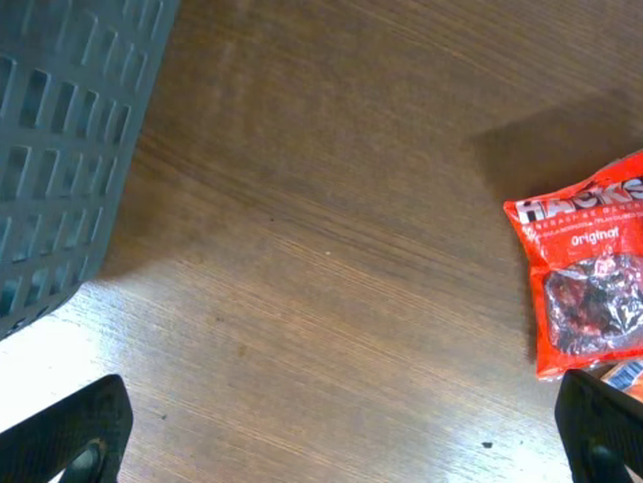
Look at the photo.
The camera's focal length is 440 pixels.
Input: Which side of the frame, left or right, holds the red bag at (x=582, y=230)?
Output: right
Input: To centre the red bag at (x=582, y=230) in the shot, which way should the camera pan, right or left?
Output: right
Input: Which of the image's two halves, right or left, should you print if you want the part of the grey basket at (x=38, y=67) out of the print?
Output: right
